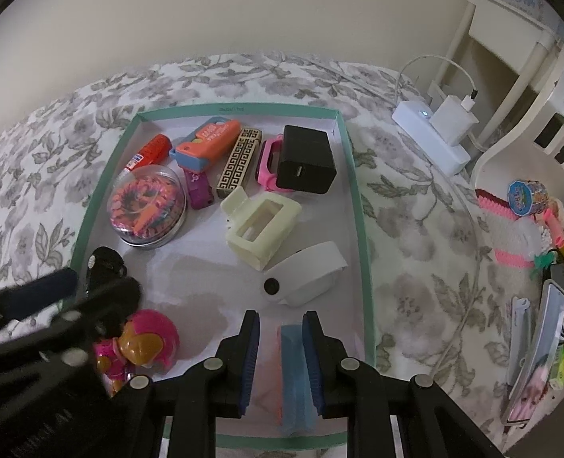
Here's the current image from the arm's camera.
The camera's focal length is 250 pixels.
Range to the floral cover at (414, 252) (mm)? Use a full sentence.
In camera coordinates, the floral cover at (414, 252) has a depth of 198 millimetres.
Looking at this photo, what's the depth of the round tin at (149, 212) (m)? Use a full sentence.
The range from the camera to the round tin at (149, 212) is 0.163 metres.
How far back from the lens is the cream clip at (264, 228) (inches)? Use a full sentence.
The cream clip at (264, 228) lies at roughly 6.7 inches from the camera.
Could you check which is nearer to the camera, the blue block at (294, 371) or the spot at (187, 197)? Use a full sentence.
Of the blue block at (294, 371) and the spot at (187, 197), the camera is closer to the blue block at (294, 371).
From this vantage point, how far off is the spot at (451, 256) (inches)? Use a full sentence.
The depth of the spot at (451, 256) is 7.9 inches.
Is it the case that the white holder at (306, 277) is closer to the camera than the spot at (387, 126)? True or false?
true
